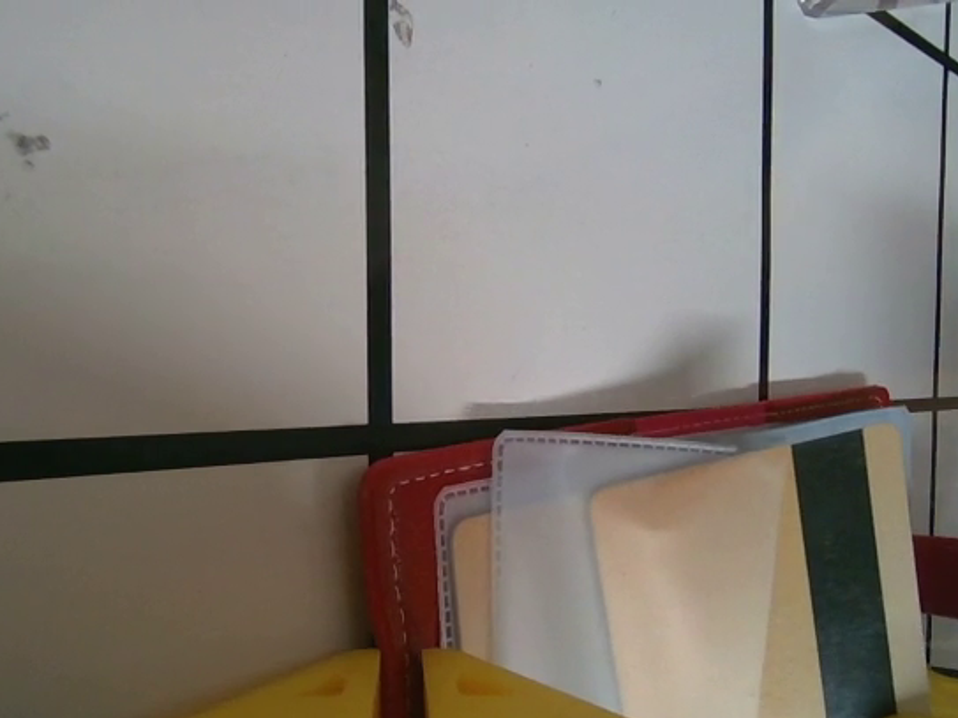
What's the forward offset of the red card holder at pixel x=401, y=486 from the fingertips along the tool axis?

0.9cm

Calculate the end-effector-frame translation, excluding approach, that aligns the gripper with the red card holder at pixel x=401, y=486.
A: 0.0cm left and 2.5cm down B: 0.0cm left and 2.5cm up

B

